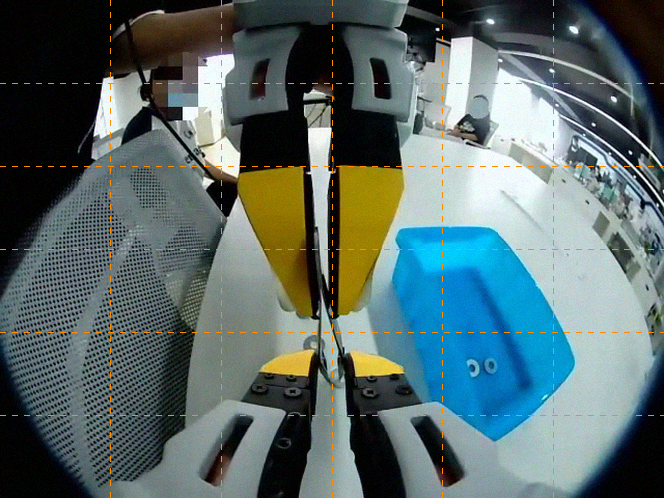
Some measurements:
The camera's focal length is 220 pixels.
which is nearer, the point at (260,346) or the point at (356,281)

the point at (356,281)

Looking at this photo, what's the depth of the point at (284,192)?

about 6cm

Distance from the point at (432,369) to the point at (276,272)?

about 13cm

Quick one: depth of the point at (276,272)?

about 6cm

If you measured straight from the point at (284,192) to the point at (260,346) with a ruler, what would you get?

about 13cm

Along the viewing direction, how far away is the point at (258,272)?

about 20cm

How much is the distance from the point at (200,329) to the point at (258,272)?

about 8cm

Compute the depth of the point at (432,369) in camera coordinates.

about 12cm

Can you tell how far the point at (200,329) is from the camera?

about 15cm

